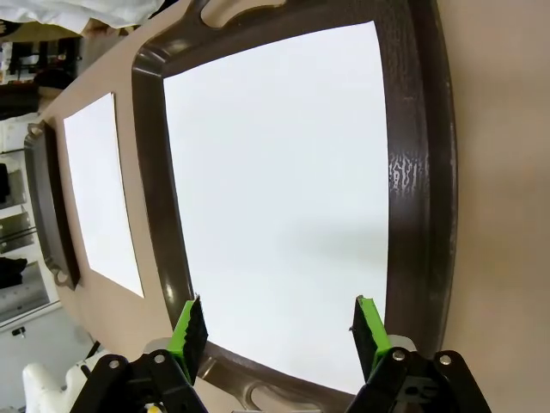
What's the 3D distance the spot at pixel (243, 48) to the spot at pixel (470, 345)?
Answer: 27.7 cm
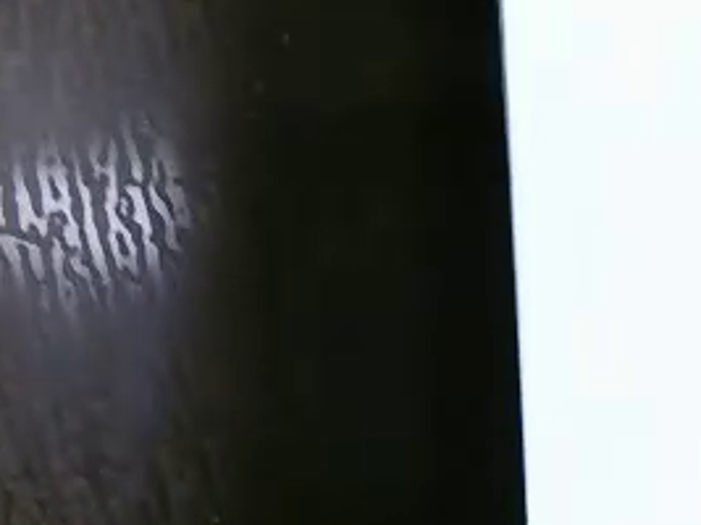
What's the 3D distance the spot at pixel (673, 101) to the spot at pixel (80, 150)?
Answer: 11.2 cm
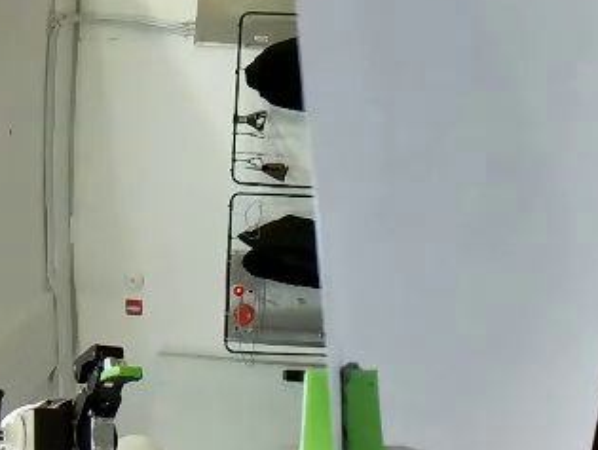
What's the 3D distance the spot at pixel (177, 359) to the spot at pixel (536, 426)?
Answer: 475.2 cm
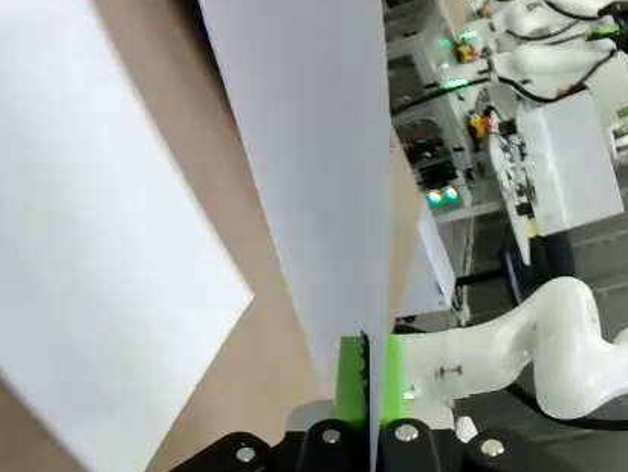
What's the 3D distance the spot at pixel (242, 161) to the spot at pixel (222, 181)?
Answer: 3.8 cm
